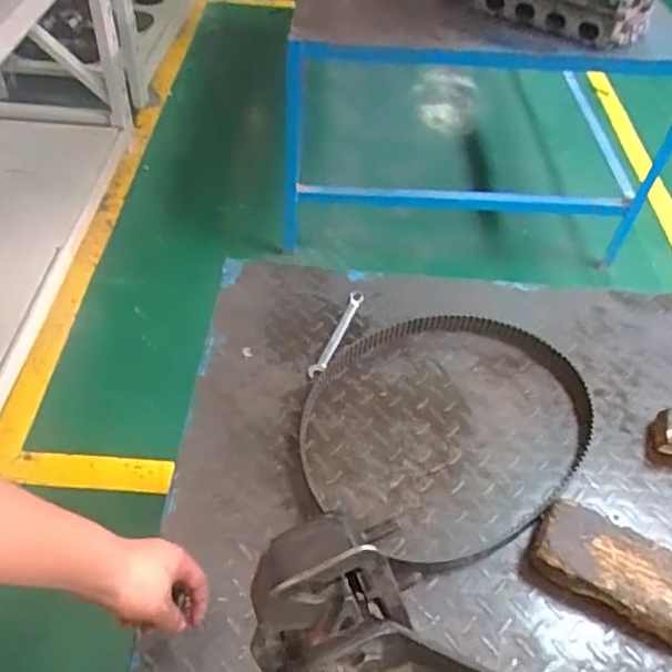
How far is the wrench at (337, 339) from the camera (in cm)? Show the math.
Edges: (360, 292), (311, 379)
Actual span parallel to the image plane ≈ 14.7 cm
Apparent span = √((360 - 311)² + (379 - 292)²) = 100 px
Focal length ≈ 640 px
Distance = focal length × actual span / apparent span = 640 × 14.7 / 100 = 94.1 cm
